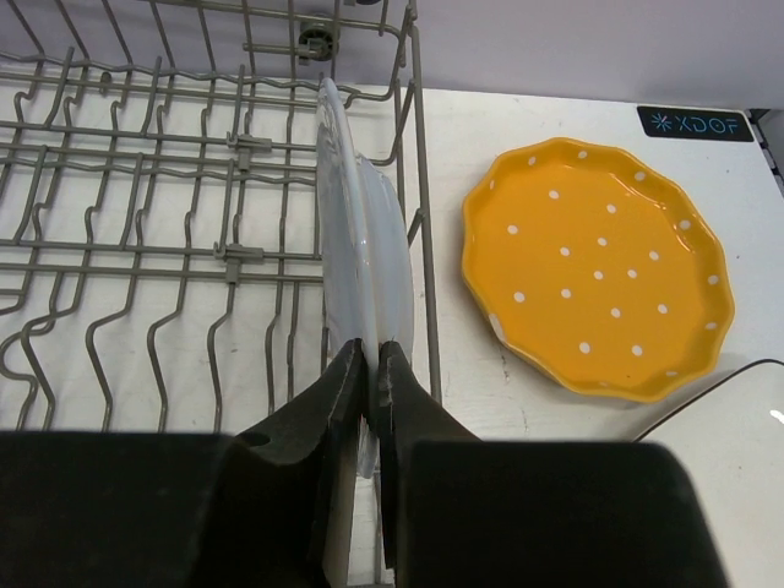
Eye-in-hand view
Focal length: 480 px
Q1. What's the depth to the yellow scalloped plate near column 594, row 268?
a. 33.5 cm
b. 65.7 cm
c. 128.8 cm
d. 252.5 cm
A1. a. 33.5 cm

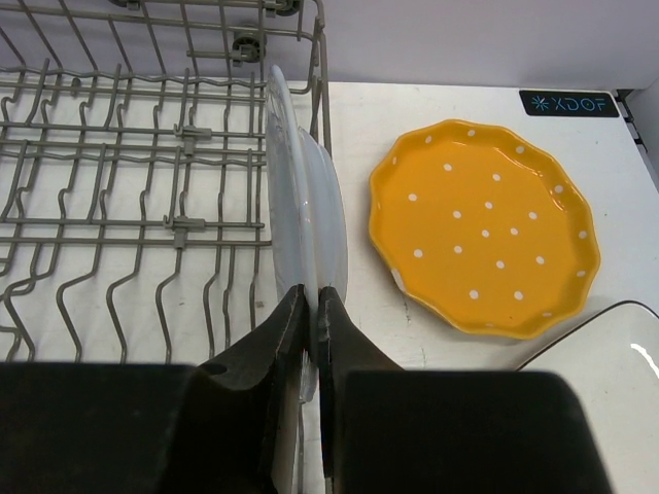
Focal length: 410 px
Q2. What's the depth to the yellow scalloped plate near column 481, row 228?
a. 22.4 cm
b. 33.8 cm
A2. b. 33.8 cm

